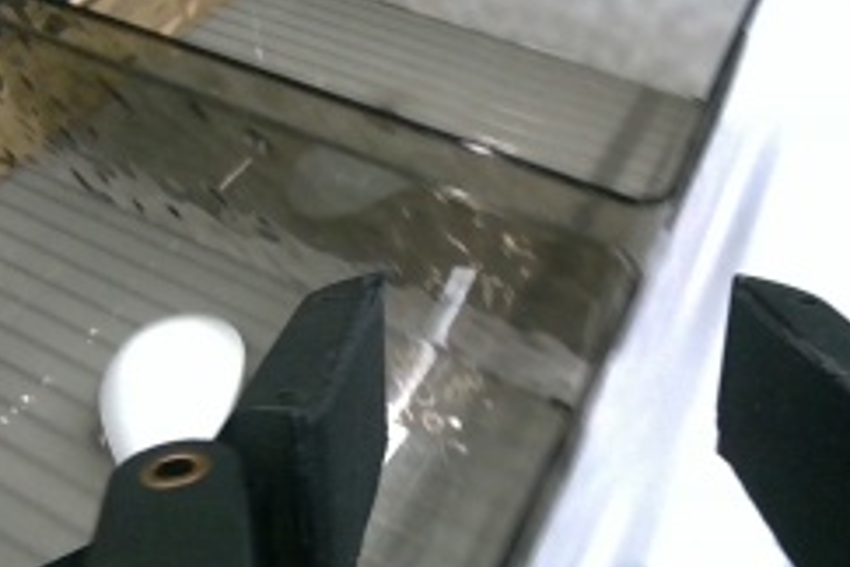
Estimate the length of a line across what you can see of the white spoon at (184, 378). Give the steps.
True size ≈ 4.2 cm
Endpoints: (100, 400), (242, 364)
Size in pixels = √((242 − 100)² + (400 − 364)²) = 146 px
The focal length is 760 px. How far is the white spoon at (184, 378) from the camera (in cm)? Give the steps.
Distance from the camera = focal length × true size ÷ size in pixels = 760 × 4.2 ÷ 146 = 21.9 cm
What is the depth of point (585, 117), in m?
0.328
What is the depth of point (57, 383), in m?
0.237
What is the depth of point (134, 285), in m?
0.262
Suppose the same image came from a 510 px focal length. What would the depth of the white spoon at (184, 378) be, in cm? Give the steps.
Distance from the camera = focal length × true size ÷ size in pixels = 510 × 4.2 ÷ 146 = 14.7 cm
